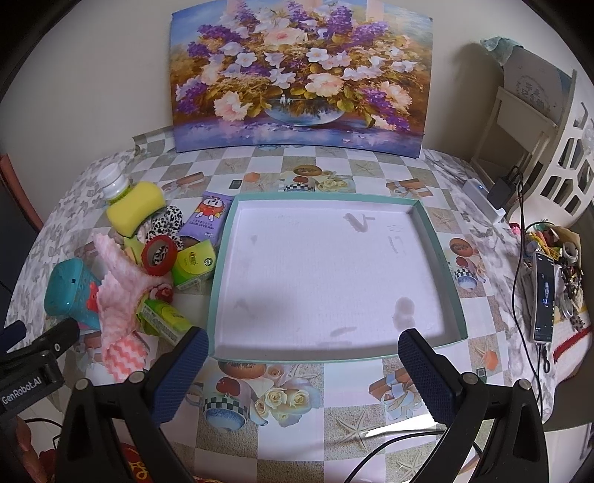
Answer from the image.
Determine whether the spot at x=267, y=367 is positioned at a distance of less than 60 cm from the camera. yes
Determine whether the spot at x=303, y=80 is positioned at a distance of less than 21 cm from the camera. no
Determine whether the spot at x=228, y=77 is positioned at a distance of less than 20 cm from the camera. no
